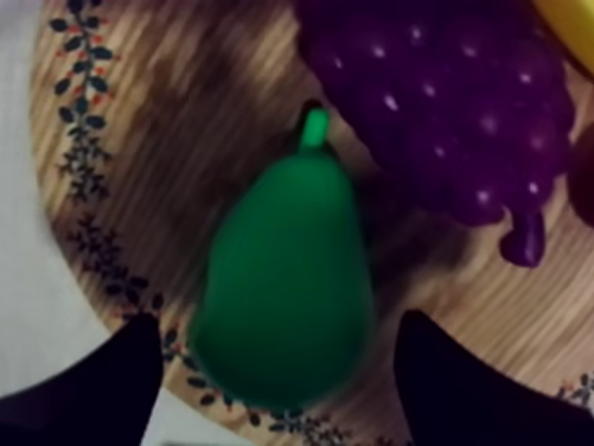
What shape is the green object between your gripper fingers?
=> It is rounded and wide at the bottom, tapering to a narrower top with a short stem.
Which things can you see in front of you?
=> Toy pear, toy grapes, parts of a yellow and a dark red item, patterned wooden board
How far is the round wooden board located at column 181, row 129 from me, looking through this camera? Reply in plain English.
=> I'd estimate 15.7 centimetres.
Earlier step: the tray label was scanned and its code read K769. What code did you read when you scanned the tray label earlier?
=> The code on the tray label was K769.
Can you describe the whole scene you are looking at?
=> My dark gripper fingers are on either side of a green toy pear lying on a wooden surface with a curved, leaf-patterned border. A bunch of shiny purple toy grapes lies nearby, with parts of a yellow object and a dark red object at the edge of the view. A pale surface shows beyond the wood.
